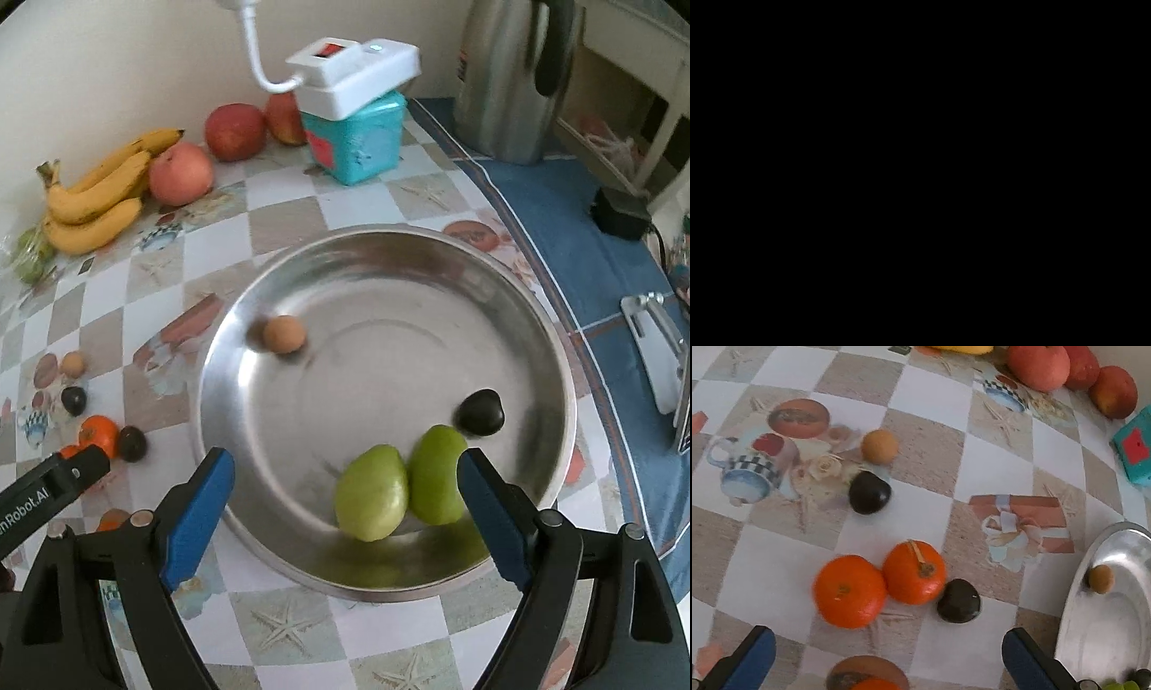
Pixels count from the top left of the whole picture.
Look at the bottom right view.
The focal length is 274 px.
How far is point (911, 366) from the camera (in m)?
0.22
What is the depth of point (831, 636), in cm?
16.1
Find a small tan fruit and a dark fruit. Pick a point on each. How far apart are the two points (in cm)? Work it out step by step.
Small tan fruit: pixel (879, 447), depth ≈ 17.4 cm
Dark fruit: pixel (958, 601), depth ≈ 15.7 cm
Offset in the image plane ≈ 11.0 cm
Depth offset = 17.4 − 15.7 = 1.7 cm
Straight-line distance = √(offset in the image plane² + depth offset²) = √(11.0² + 1.7²) = 11.1 cm
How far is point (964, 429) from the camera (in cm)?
20.7
